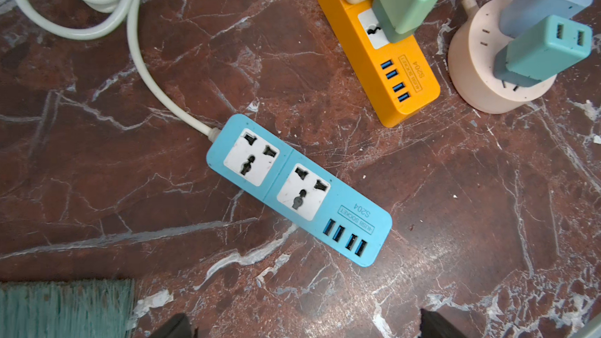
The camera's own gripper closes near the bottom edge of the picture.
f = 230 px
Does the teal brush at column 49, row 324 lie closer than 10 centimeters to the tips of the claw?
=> no
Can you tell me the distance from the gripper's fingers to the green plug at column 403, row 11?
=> 217 millimeters
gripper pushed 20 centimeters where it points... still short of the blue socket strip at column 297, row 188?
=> no
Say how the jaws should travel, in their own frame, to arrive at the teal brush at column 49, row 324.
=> left: 197 millimeters, down: 77 millimeters and forward: 55 millimeters
